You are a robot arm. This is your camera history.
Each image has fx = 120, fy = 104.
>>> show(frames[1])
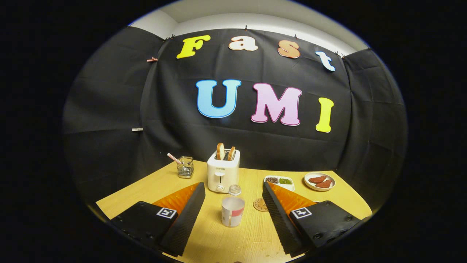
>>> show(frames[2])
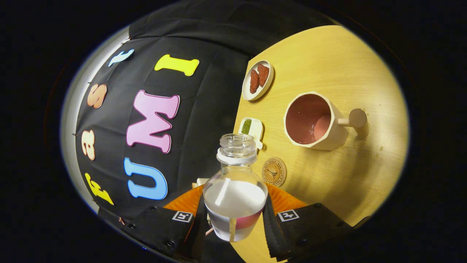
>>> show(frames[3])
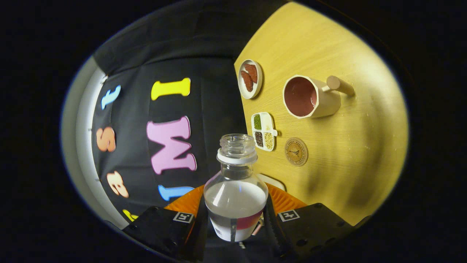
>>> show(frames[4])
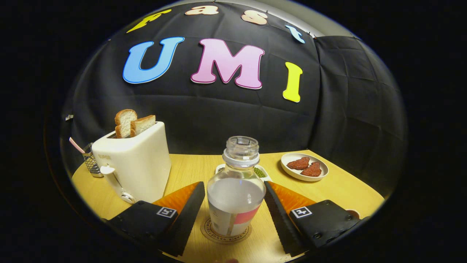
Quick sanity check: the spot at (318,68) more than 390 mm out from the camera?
Yes
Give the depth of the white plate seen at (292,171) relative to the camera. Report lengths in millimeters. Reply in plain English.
It's about 330 mm away.
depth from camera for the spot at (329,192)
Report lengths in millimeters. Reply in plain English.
I'd say 236 mm.
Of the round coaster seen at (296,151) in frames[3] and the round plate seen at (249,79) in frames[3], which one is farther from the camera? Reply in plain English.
Probably the round plate.
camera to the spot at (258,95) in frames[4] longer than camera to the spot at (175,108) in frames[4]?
Yes
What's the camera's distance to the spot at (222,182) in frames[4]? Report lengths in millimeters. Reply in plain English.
About 105 mm.
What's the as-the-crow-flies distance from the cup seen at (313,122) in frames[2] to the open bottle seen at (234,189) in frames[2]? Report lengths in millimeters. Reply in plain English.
Looks like 180 mm.
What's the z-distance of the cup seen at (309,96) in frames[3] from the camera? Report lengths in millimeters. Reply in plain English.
Depth: 203 mm.
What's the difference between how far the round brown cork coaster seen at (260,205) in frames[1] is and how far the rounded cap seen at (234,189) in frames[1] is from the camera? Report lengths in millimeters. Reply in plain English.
Approximately 122 mm.
